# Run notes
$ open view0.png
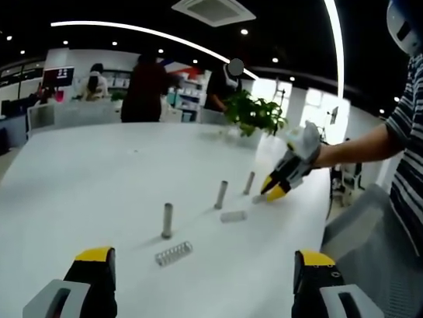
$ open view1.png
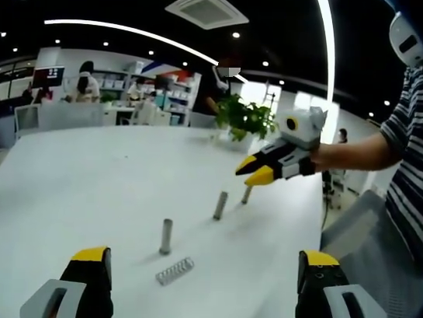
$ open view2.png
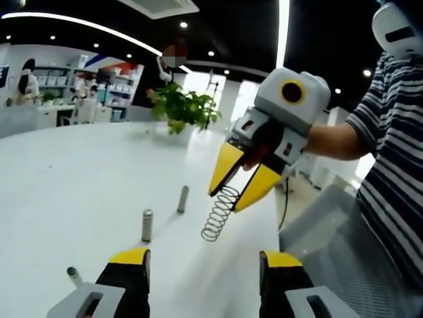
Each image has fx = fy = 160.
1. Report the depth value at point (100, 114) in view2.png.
about 243 cm
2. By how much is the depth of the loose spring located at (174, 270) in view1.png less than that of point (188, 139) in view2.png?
71 cm
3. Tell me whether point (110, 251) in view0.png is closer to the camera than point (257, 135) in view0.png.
yes
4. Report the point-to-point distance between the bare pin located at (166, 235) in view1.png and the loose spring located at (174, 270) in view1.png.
about 5 cm
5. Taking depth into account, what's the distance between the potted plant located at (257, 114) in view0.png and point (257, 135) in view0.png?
about 12 cm
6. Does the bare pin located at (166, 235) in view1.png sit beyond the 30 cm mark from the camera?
no
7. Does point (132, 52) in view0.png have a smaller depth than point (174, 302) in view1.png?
no
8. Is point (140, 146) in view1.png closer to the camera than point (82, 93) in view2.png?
yes
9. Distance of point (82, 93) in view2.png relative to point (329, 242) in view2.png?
about 430 cm
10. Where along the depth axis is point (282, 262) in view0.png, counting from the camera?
about 20 cm
